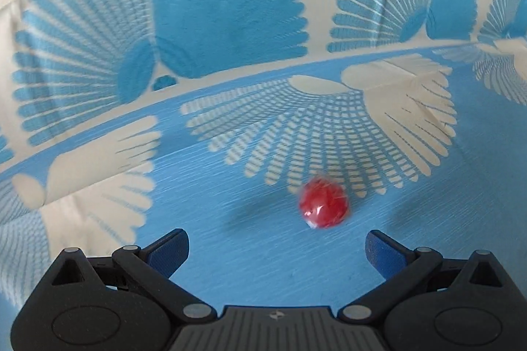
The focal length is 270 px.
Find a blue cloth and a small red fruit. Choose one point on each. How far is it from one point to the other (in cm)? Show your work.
Blue cloth: at (250, 269), depth ~ 15.7 cm
Small red fruit: at (323, 205), depth ~ 15.5 cm
Offset across the image ~ 5.9 cm
Depth offset = 15.7 - 15.5 = 0.2 cm
Straight-line distance = sqrt(offset across the image**2 + depth offset**2) = sqrt(5.9**2 + 0.2**2) = 5.9 cm
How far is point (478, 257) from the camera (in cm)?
7.7
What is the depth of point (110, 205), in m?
0.18
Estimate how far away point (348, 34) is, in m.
0.24
